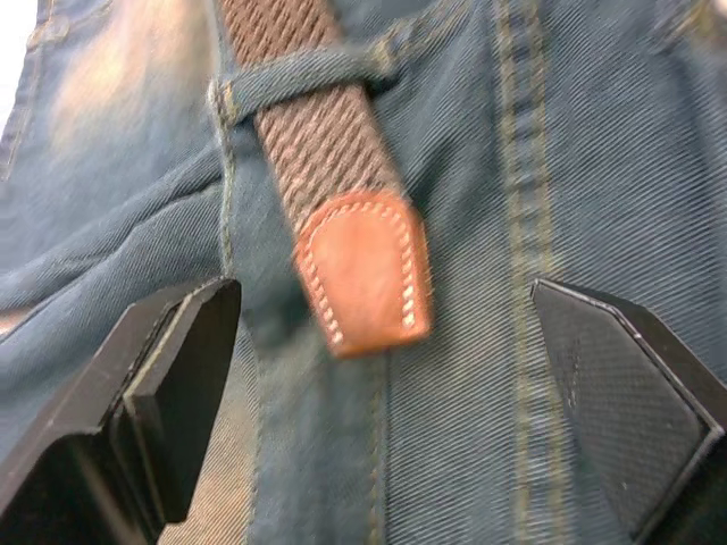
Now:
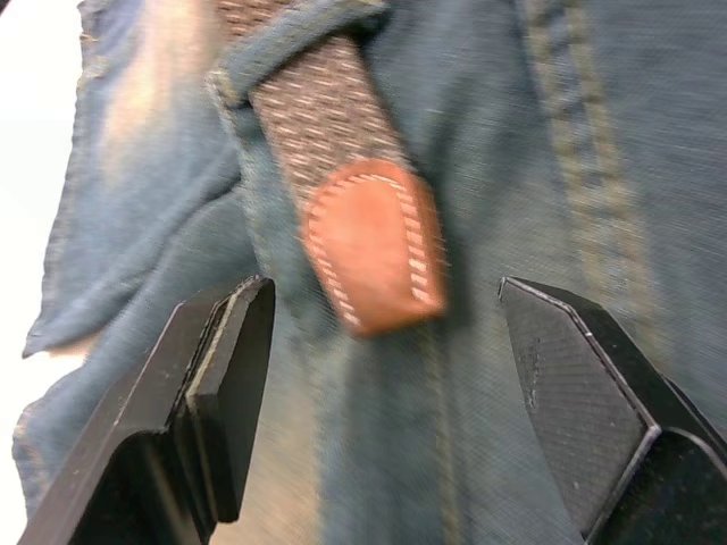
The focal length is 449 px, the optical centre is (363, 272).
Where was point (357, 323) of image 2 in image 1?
moved
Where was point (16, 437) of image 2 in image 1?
out of view
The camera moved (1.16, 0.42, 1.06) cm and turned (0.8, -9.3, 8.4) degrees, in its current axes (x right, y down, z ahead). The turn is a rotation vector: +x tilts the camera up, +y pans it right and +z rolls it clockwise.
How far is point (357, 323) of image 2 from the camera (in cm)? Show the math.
In image 1: it moved, so can't triangulate
Depth by eye ≈ 10.8 cm
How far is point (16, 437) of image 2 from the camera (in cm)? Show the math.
In image 1: out of view, so can't triangulate
Depth by eye ≈ 17.3 cm
